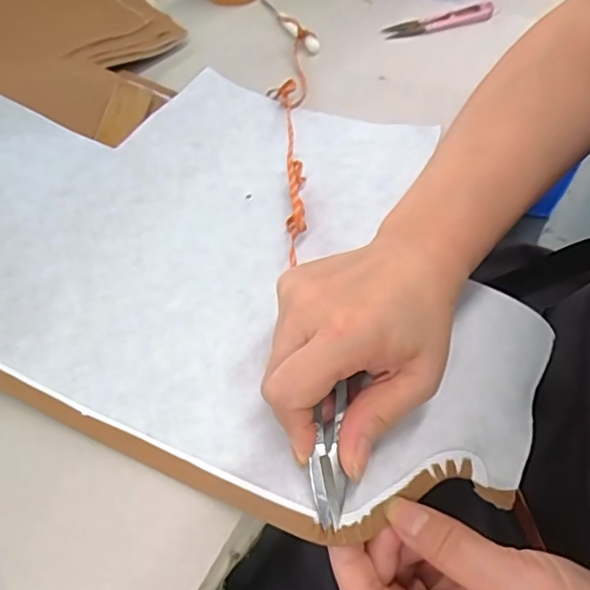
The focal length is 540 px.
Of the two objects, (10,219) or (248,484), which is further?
(10,219)

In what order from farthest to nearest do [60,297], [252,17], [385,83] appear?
[252,17]
[385,83]
[60,297]

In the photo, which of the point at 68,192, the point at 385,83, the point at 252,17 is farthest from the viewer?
the point at 252,17

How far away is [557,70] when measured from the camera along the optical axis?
11.76 inches

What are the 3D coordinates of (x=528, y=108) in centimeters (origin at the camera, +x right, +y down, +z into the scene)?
(12.1, -9.7, 29.5)

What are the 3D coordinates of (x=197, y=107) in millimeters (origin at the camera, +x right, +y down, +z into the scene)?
(-78, -149, 429)

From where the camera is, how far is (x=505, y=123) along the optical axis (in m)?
0.293

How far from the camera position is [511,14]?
533 millimetres

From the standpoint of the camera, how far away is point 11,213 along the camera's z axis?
335mm

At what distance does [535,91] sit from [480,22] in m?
0.271

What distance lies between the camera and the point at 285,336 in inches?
9.49

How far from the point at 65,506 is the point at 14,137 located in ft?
0.851

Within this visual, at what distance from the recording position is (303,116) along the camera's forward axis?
1.443 feet

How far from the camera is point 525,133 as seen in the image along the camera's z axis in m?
0.289

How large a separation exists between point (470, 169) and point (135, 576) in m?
0.249

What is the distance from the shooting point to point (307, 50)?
497 mm

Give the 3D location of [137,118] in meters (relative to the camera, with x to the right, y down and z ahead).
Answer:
(-0.122, -0.136, 0.411)

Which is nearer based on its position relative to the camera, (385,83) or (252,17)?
(385,83)

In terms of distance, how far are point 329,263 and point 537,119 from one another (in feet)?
0.440

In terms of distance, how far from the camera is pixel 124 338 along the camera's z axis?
0.298 meters

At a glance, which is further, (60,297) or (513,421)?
(60,297)

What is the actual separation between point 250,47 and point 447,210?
0.318 meters

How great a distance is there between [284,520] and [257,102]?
33.0 cm
